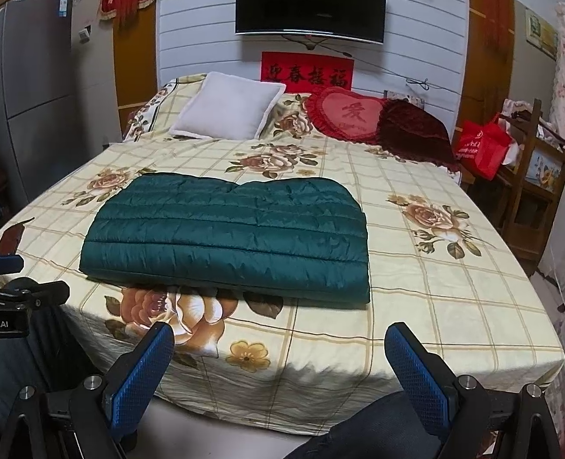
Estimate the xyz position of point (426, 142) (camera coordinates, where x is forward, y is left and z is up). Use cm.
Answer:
(119.6, -73.3, 45.8)

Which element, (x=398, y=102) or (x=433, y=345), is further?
(x=398, y=102)

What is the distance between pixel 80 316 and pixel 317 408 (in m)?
0.40

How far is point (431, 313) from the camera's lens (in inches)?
13.78

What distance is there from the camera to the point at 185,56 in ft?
3.99

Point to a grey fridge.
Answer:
(38, 102)

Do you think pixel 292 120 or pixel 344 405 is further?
pixel 292 120

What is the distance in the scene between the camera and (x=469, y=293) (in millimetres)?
385

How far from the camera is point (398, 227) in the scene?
54.4 cm

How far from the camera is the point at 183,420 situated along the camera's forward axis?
1.756 feet

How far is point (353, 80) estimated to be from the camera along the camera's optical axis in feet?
4.07

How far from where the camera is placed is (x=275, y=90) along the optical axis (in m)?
1.13

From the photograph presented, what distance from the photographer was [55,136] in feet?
3.36

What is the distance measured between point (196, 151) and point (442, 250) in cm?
81.6

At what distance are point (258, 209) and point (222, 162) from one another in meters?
0.44

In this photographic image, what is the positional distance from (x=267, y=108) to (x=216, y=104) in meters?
0.23

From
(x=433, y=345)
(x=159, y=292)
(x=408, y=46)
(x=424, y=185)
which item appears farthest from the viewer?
(x=408, y=46)

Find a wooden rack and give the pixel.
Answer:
[535, 185]

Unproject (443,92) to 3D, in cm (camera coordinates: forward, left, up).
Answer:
(115.9, -88.7, 77.4)
